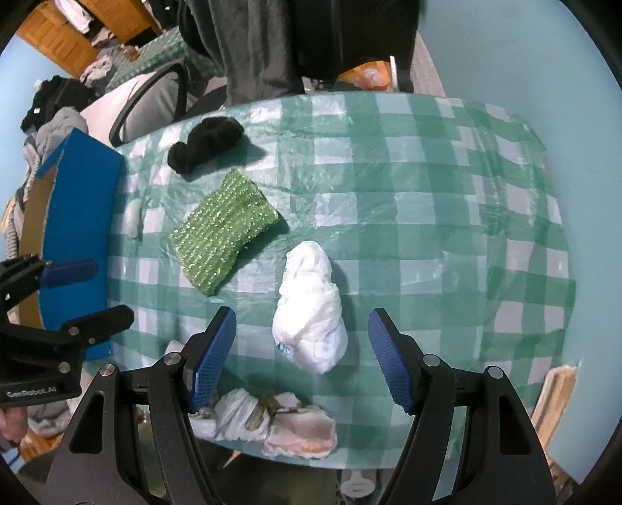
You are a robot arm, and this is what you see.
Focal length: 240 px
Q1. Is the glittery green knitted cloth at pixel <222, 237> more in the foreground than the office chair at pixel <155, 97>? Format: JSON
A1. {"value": true}

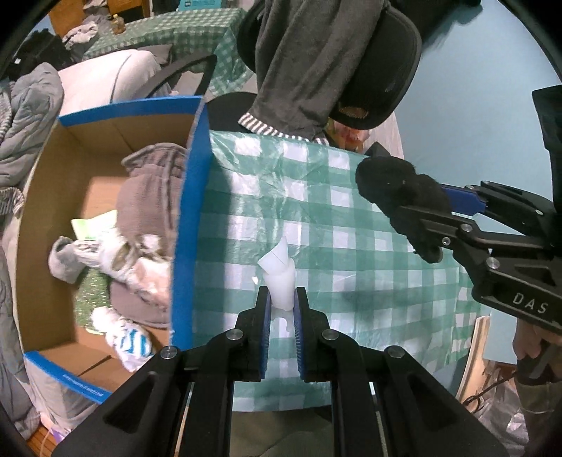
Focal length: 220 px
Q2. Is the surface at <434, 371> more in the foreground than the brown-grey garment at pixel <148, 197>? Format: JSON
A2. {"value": false}

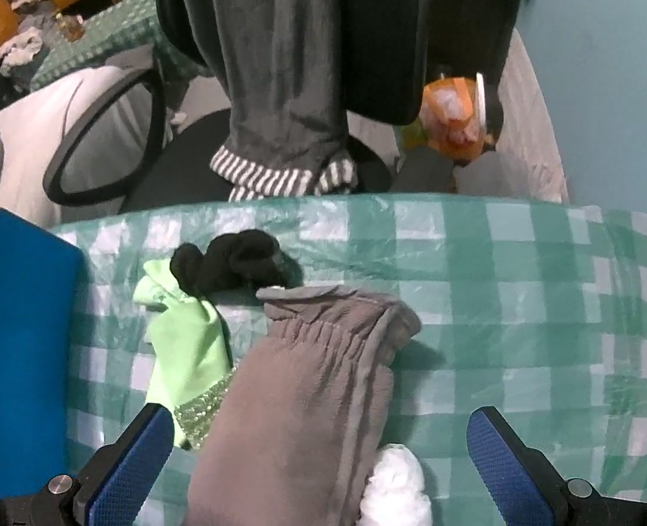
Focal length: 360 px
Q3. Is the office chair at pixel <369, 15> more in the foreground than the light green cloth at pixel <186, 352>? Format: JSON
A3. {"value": false}

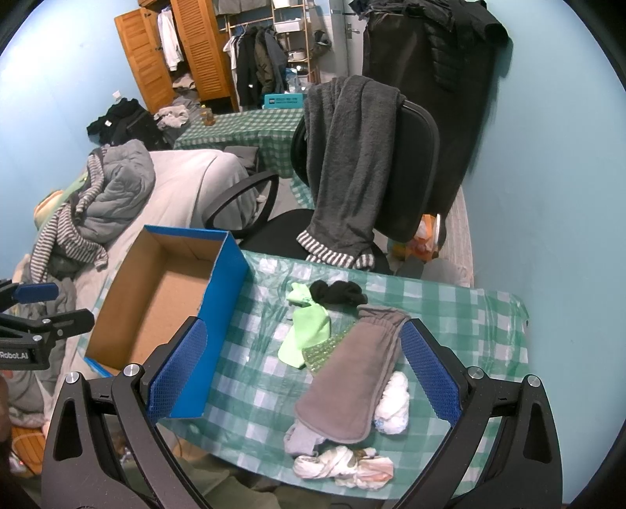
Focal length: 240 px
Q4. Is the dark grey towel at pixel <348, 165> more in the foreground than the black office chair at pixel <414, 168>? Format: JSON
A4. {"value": false}

